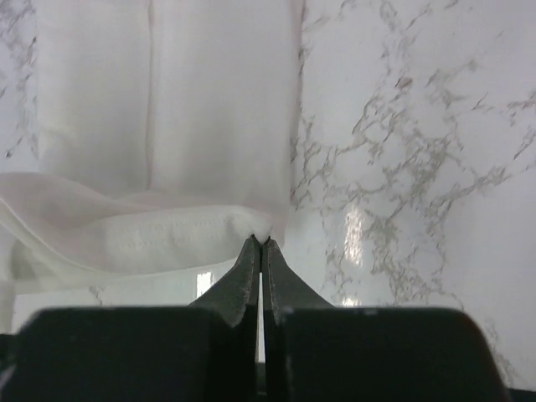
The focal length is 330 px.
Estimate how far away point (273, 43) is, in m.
0.255
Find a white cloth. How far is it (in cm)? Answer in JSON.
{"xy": [168, 96], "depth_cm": 26.7}
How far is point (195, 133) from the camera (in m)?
0.266
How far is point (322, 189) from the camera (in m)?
0.257
